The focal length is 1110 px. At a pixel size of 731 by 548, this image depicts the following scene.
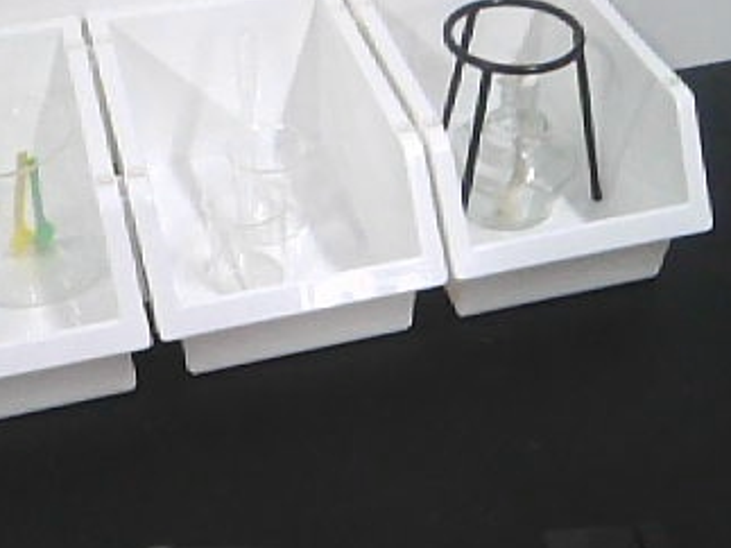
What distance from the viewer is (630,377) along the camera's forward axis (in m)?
0.613

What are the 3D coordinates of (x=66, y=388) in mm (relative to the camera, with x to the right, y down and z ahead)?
(-157, 60, 590)

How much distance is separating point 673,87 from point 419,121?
147mm

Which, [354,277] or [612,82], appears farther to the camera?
[612,82]

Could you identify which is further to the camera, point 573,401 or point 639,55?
point 639,55

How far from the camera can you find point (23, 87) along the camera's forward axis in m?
0.686

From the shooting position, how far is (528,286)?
25.33 inches

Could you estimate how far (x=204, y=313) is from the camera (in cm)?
56.5

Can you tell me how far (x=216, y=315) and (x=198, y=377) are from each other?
65mm

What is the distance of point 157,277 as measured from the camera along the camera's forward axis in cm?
56.0

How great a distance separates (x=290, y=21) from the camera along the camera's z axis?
0.719 m

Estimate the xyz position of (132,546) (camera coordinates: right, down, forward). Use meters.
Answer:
(-0.112, 0.132, 0.536)

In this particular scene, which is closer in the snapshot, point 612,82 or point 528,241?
point 528,241

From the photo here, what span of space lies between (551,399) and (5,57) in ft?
1.240

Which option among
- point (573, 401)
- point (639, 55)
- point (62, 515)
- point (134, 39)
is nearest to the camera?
point (62, 515)

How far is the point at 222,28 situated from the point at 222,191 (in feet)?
0.333

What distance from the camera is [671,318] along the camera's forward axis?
64.7 centimetres

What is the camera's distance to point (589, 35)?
0.696 m

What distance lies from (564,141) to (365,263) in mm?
149

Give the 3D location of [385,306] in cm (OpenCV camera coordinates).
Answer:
(1.1, 1.8, 61.8)

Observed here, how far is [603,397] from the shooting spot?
0.602 m

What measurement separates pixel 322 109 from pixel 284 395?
20.8 cm

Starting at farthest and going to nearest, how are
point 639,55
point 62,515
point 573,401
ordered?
point 639,55
point 573,401
point 62,515
